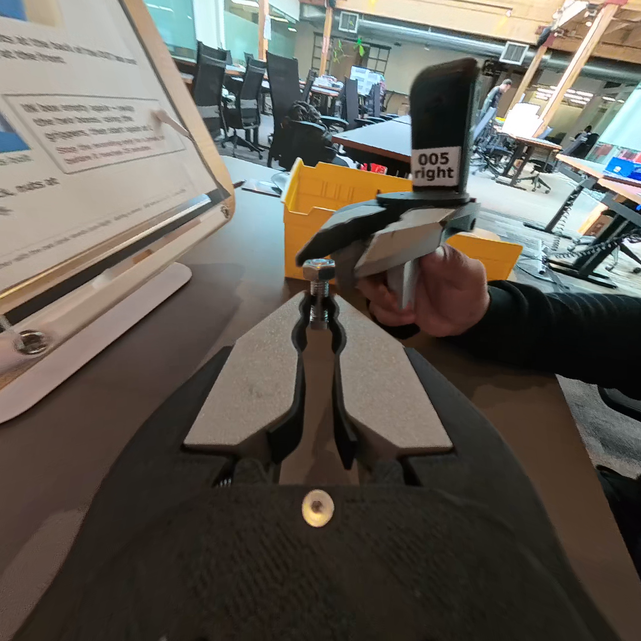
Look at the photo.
Point 640,142 sits 399 cm from the camera.
The bolt seen at 319,301 sits 14 cm from the camera.
Point 438,166 sits 22 cm from the camera.
The nut seen at 319,269 sits 14 cm from the camera.
The yellow bin seen at 333,197 sits 47 cm from the camera.
